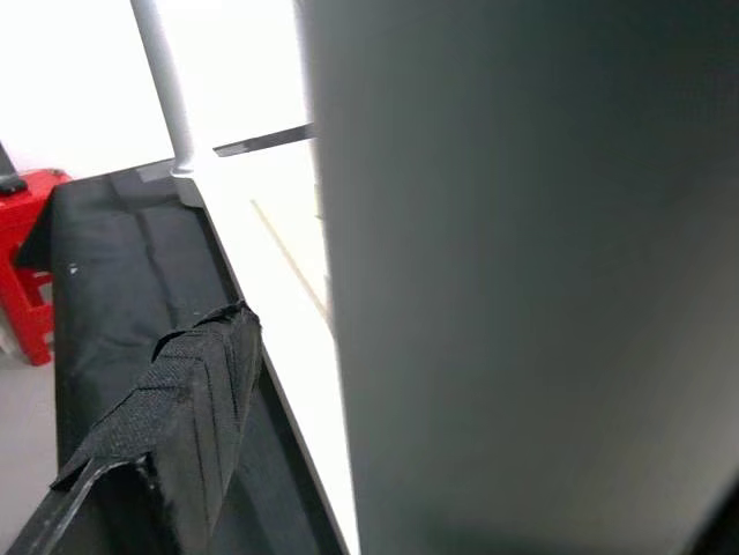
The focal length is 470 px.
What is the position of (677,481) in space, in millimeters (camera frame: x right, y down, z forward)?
(31, 21, 48)

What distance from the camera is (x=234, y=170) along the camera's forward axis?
0.54 meters

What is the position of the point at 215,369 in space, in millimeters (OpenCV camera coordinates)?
(-27, 16, 80)

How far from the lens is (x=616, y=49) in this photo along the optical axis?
0.112 ft

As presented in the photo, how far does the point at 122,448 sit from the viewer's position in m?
0.06

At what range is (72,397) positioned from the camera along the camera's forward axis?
0.953 ft

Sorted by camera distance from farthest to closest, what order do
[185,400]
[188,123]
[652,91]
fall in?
[188,123] → [185,400] → [652,91]

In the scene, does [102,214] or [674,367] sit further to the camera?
[102,214]

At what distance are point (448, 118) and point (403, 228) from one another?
12 millimetres

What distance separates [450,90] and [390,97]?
0.01 metres

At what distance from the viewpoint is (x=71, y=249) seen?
454 mm

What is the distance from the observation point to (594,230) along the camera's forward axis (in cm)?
4.2

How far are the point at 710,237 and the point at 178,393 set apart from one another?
0.07m

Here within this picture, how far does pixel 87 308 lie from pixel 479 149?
40.3 centimetres

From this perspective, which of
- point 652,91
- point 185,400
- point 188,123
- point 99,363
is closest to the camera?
point 652,91

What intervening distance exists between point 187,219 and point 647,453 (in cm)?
50.7

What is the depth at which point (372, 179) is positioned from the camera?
0.05 meters

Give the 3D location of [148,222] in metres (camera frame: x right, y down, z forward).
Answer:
(-0.237, -0.054, 0.497)

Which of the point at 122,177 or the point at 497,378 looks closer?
the point at 497,378

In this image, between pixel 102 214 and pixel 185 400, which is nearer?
pixel 185 400

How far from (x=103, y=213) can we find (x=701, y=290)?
0.59 meters

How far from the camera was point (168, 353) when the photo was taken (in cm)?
7.9

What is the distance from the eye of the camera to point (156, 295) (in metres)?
0.38
